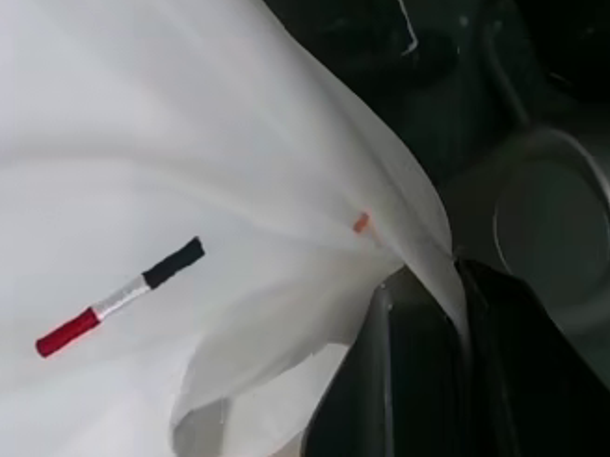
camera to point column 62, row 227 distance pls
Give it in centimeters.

around 16.8 cm

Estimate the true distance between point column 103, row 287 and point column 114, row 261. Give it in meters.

around 0.006 m

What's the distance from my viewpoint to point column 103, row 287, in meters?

around 0.163 m

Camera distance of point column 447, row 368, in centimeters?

around 7.0 cm

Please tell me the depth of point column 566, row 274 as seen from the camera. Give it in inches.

around 12.2 in

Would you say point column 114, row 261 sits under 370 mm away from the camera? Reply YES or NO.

YES

